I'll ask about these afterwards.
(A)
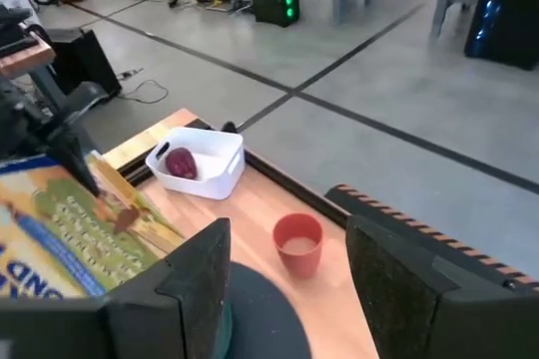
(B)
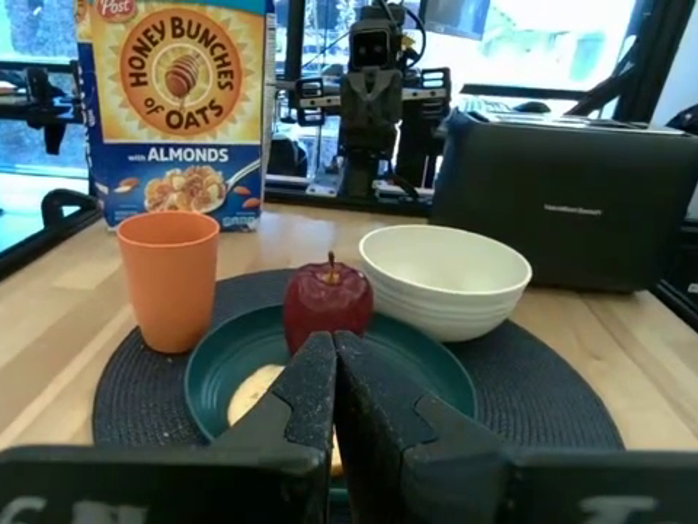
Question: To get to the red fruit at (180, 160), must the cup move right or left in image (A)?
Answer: Left.

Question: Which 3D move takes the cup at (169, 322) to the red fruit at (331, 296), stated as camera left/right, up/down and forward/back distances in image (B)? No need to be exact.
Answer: Right: 13 cm; up: 2 cm; back: 3 cm.

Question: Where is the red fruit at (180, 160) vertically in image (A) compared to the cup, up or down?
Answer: Up.

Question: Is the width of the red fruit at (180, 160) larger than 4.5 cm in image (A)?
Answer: Yes.

